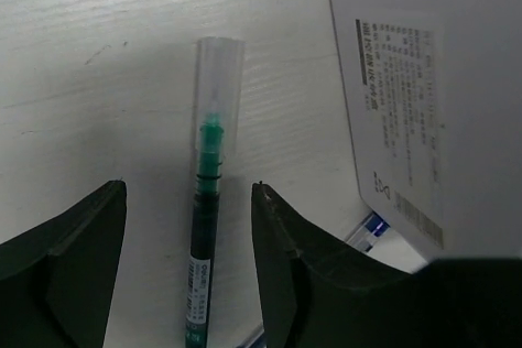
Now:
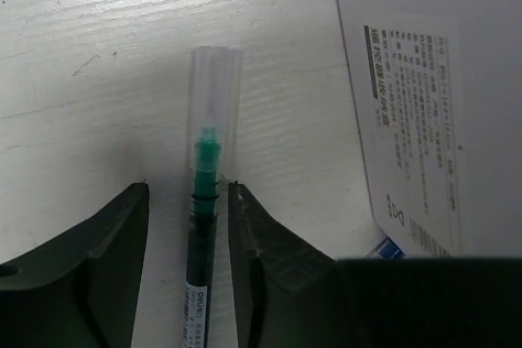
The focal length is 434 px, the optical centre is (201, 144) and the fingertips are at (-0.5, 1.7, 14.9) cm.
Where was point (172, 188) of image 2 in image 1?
[177, 169]
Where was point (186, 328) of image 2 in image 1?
[190, 299]
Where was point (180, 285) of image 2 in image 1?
[184, 260]
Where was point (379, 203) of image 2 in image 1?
[366, 179]
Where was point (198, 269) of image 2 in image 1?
[202, 244]
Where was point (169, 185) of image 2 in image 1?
[173, 166]
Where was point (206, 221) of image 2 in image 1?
[209, 199]
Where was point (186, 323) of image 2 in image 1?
[190, 294]
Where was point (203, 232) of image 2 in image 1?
[206, 210]
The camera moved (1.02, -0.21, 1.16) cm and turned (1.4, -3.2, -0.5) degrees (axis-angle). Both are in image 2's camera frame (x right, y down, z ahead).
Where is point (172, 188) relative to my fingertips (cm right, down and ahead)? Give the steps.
Match in image 1: (177, 169)
Lens distortion: small
Without the rotation = (177, 169) rotated by (-1.4, 3.2, 0.5) degrees = (201, 180)
Disparity in x = 201 − 172 = 29 px
Pixels from centre = 201 − 201 = 0 px
Depth = (focal length × move right − pixels from centre × move ahead) / disparity = (434 × 1.02 − 0 × 1.16) / 29 = (442.68 − 0) / 29 = 442.68 / 29 = 15.3 cm
Right of the camera = (x − centre x) × depth / focal length = (172 − 201) × 15.3 / 434 = -1.0 cm
Down from the camera = (y − centre y) × depth / focal length = (188 − 144) × 15.3 / 434 = 1.6 cm
Offset = (right, down, depth) − fingertips = (-1.0, 1.6, 15.3) − (-0.5, 1.7, 14.9) = (-0.5, -0.1, 0.4) cm
Would closing now pinch that exact spot? yes
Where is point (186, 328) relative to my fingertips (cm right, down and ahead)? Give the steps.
Match in image 1: (190, 299)
Lens distortion: small
Without the rotation = (190, 299) rotated by (-1.4, 3.2, 0.5) degrees = (213, 311)
Disparity in x = 213 − 186 = 27 px
Pixels from centre = 213 − 201 = 12 px
Depth = (focal length × move right − pixels from centre × move ahead) / disparity = (434 × 1.02 − 12 × 1.16) / 27 = (442.68 − 13.92) / 27 = 428.76 / 27 = 15.9 cm
Right of the camera = (x − centre x) × depth / focal length = (186 − 201) × 15.9 / 434 = -0.5 cm
Down from the camera = (y − centre y) × depth / focal length = (328 − 144) × 15.9 / 434 = 6.7 cm
Offset = (right, down, depth) − fingertips = (-0.5, 6.7, 15.9) − (-0.5, 1.7, 14.9) = (0.0, 5.0, 1.0) cm
Would closing now pinch that exact spot? no
